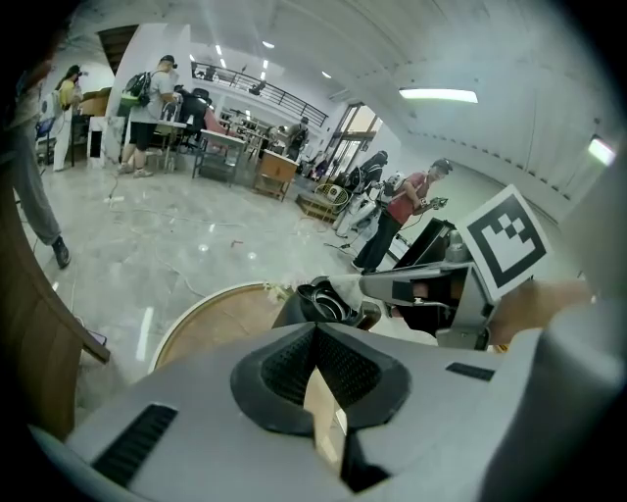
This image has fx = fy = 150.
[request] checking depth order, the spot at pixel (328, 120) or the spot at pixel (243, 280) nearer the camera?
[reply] spot at pixel (243, 280)
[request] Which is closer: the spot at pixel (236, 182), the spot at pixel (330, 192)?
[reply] spot at pixel (236, 182)
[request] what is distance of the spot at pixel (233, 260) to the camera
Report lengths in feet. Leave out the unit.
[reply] 3
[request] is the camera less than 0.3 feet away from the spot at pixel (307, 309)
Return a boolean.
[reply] False
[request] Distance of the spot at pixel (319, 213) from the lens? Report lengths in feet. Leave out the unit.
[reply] 9
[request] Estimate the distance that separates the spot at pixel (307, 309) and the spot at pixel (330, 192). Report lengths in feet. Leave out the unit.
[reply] 12
